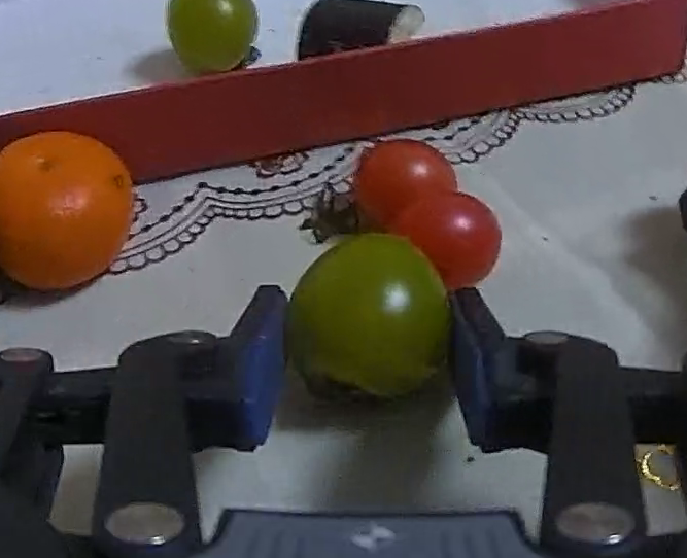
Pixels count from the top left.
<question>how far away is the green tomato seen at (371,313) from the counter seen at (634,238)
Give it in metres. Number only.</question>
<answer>0.095</answer>
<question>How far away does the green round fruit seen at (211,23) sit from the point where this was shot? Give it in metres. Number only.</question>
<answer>0.257</answer>
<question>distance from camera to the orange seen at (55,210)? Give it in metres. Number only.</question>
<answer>0.187</answer>
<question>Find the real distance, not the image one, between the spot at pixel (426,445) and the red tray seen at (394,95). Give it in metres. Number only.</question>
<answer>0.116</answer>
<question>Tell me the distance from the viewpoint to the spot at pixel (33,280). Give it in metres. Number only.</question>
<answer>0.192</answer>
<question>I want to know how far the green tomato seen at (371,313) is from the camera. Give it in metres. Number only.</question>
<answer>0.142</answer>
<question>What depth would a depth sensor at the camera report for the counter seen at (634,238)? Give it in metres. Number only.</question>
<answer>0.200</answer>
